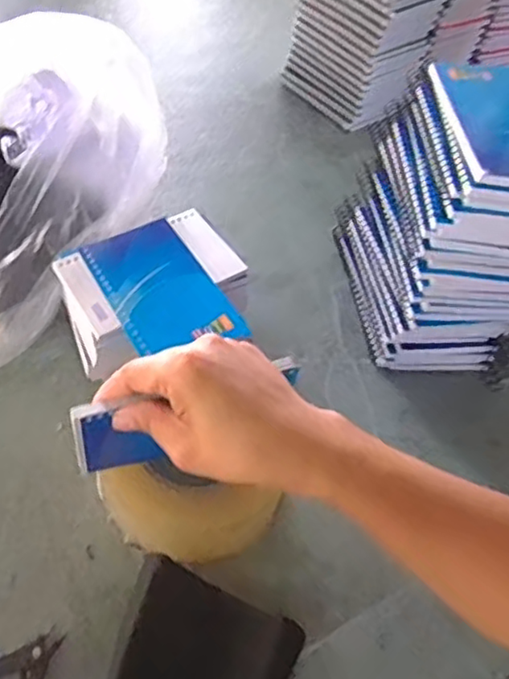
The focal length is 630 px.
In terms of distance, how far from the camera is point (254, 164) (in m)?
0.695

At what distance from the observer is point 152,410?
1.144 ft

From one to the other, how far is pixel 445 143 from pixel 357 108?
329 millimetres

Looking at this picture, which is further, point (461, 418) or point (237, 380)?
point (461, 418)

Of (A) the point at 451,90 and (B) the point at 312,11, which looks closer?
(A) the point at 451,90

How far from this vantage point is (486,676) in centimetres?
44.0

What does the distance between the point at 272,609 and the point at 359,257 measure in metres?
0.279

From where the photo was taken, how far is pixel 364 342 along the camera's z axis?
0.561 m

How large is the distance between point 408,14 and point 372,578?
53.3cm

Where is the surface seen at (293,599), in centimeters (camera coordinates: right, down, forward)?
(2.1, 16.3, 44.8)

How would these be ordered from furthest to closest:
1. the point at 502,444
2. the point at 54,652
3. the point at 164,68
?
the point at 164,68
the point at 502,444
the point at 54,652

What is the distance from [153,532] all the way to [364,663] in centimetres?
14.6

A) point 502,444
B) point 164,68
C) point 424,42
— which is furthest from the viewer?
point 164,68

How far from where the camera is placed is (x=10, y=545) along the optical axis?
16.94 inches

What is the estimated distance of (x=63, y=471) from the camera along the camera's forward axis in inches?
18.17

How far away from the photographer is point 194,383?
316mm

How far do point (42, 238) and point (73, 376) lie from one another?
0.118m

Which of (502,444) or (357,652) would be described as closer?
(357,652)

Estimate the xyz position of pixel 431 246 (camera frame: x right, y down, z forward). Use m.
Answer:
(0.116, -0.064, 0.439)

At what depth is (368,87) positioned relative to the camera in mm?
695

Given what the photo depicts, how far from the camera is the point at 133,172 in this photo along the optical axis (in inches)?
21.47

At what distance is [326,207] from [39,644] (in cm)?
45.5

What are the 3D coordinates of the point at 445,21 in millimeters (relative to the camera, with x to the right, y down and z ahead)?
(212, -352, 690)
